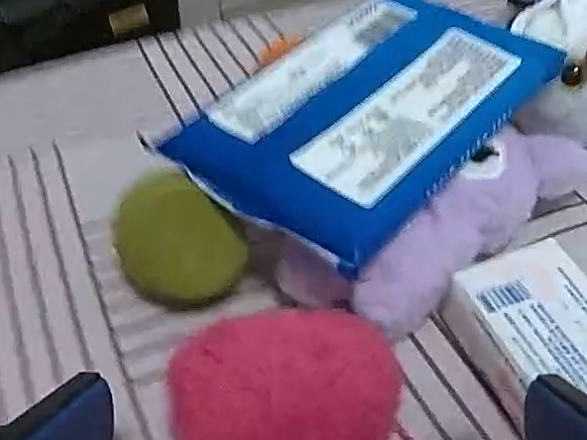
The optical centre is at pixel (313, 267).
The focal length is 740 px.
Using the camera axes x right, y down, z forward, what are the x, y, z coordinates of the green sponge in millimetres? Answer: (-39, 11, 219)
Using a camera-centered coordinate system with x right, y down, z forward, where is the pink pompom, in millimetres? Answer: (-6, 44, 166)
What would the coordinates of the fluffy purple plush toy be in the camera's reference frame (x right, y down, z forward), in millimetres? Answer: (51, 2, 234)
